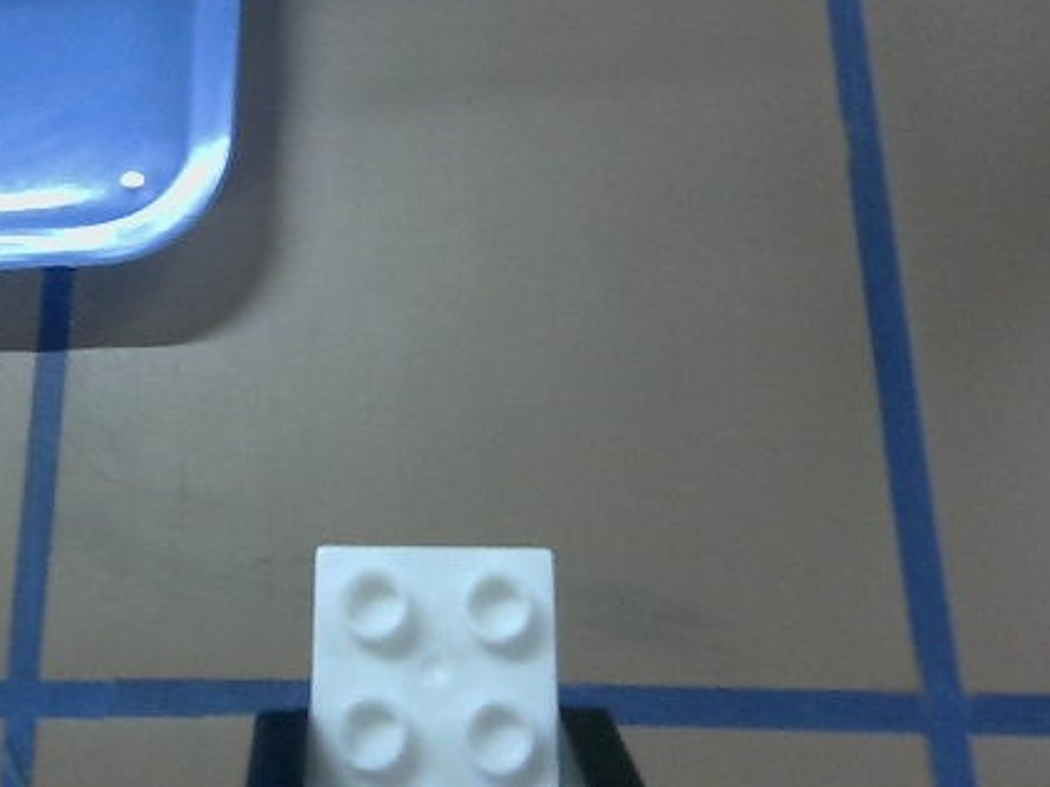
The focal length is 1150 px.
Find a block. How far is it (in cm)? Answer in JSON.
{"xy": [433, 688], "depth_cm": 14.8}
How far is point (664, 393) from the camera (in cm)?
31.4
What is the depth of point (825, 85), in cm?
33.3
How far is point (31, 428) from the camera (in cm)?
34.1
